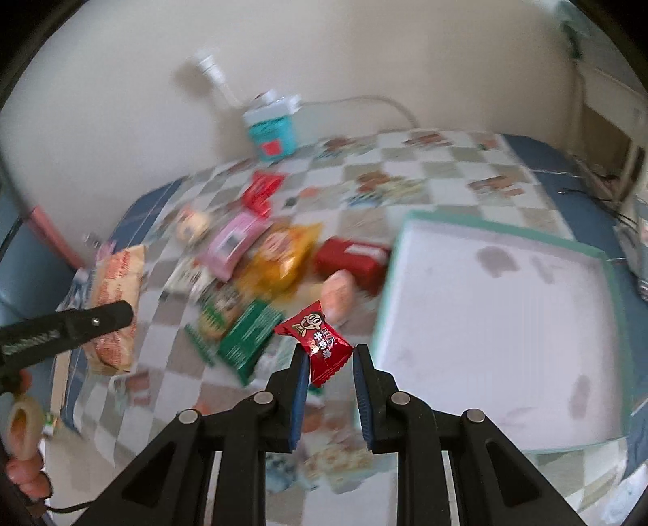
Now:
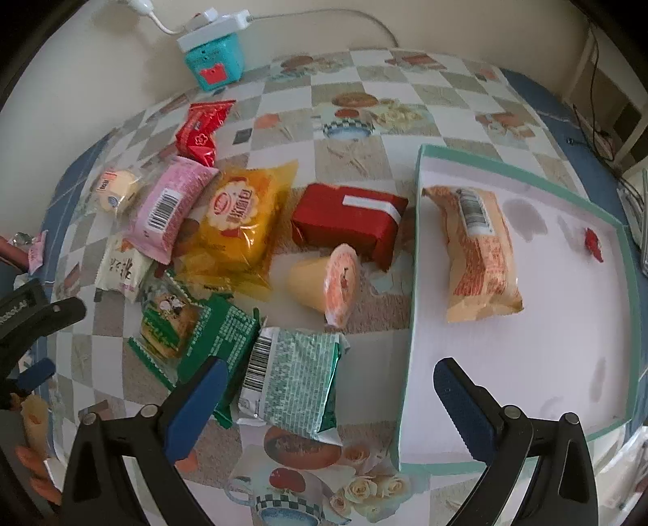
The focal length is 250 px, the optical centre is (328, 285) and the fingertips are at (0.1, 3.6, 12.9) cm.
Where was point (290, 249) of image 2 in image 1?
[313, 278]
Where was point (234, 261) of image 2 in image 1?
[274, 279]
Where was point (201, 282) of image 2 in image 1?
[250, 293]
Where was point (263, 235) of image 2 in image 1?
[295, 266]
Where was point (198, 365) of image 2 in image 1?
[235, 342]
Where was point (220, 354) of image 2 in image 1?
[251, 335]
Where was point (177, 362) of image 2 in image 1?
[220, 341]
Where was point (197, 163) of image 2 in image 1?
[256, 217]
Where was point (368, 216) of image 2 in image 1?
[361, 258]
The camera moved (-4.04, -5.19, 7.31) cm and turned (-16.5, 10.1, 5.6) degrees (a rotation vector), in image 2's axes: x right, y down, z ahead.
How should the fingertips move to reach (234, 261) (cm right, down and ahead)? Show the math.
Same point in image 1: (274, 279)
Lens distortion: small
Corrected for the turn = (274, 279) rotated by (16.5, -10.1, -5.6) degrees = (217, 210)
Parallax in y = 210 - 261 = -51 px
Pixels from centre = 210 - 285 = -75 px
Depth = (focal length × move down - pixels from centre × move ahead) / parallax = (250 × (-5.19) - (-75) × 7.31) / (-51) = (-1297.5 - (-548.25)) / (-51) = -749.25 / (-51) = 14.7 cm
Right of the camera ≈ -5.9 cm
Down from the camera ≈ -1.5 cm
Offset = (right, down, depth) - fingertips = (-5.9, -1.5, 14.7) - (0.1, 3.6, 12.9) = (-6.0, -5.1, 1.8) cm
Would closing now pinch that exact spot? no
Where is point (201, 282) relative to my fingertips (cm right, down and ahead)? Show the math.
Same point in image 1: (250, 293)
Lens distortion: small
Corrected for the turn = (250, 293) rotated by (16.5, -10.1, -5.6) degrees = (192, 228)
Parallax in y = 228 - 282 = -54 px
Pixels from centre = 228 - 285 = -57 px
Depth = (focal length × move down - pixels from centre × move ahead) / parallax = (250 × (-5.19) - (-57) × 7.31) / (-54) = (-1297.5 - (-416.67)) / (-54) = -880.83 / (-54) = 16.3 cm
Right of the camera ≈ -9.1 cm
Down from the camera ≈ -0.2 cm
Offset = (right, down, depth) - fingertips = (-9.1, -0.2, 16.3) - (0.1, 3.6, 12.9) = (-9.2, -3.8, 3.4) cm
Would closing now pinch that exact spot? no
